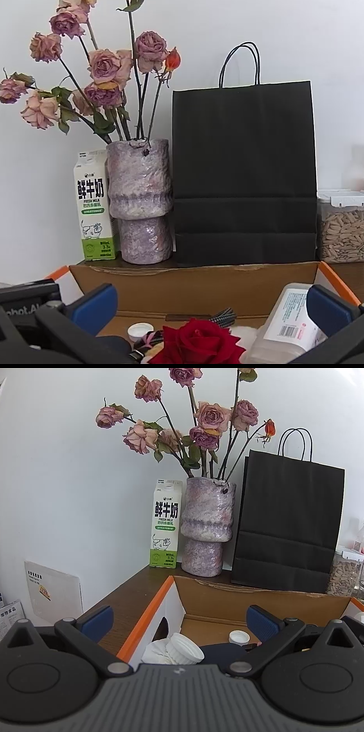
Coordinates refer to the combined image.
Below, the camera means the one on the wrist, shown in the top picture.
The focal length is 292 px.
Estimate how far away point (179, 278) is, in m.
0.346
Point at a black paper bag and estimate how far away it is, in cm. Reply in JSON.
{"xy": [244, 174], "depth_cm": 50.2}
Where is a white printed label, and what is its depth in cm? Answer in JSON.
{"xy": [285, 326], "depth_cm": 19.6}
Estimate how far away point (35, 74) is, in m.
0.640
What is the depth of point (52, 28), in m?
0.347
